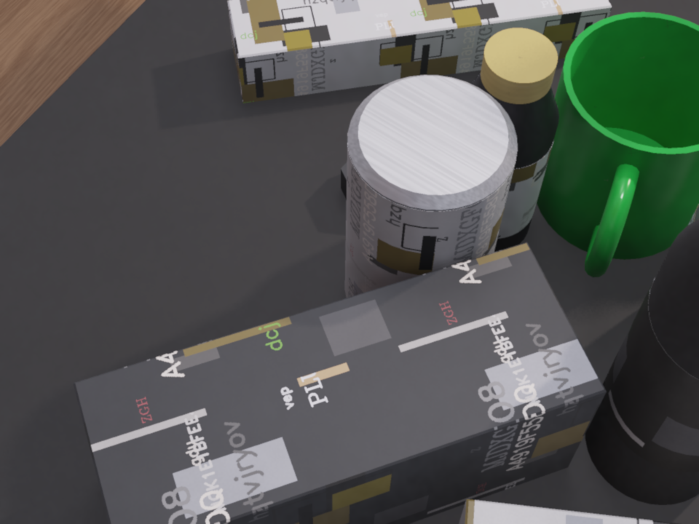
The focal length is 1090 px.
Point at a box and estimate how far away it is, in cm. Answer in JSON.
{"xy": [351, 407], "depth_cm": 40.4}
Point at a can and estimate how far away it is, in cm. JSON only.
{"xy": [424, 180], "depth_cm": 40.8}
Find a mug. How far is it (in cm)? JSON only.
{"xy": [636, 105], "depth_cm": 55.4}
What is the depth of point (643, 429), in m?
0.422
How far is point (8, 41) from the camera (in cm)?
152.1
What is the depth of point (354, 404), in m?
0.405
